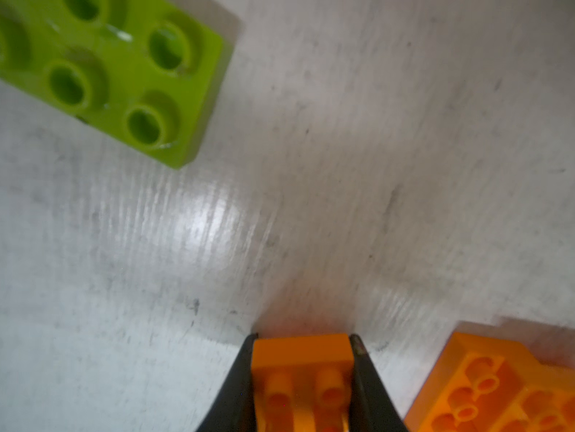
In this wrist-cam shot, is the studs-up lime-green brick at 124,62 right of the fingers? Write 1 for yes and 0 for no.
0
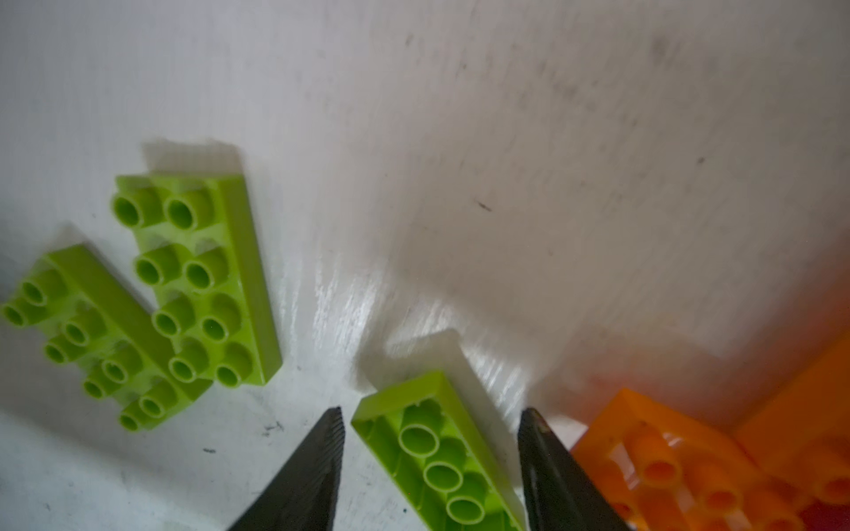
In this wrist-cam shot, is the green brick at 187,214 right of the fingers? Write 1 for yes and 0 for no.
0
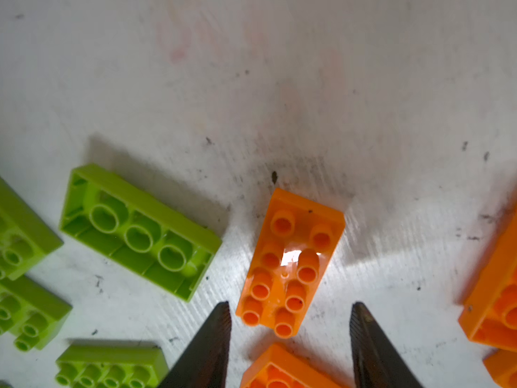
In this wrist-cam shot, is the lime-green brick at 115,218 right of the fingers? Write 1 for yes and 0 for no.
0
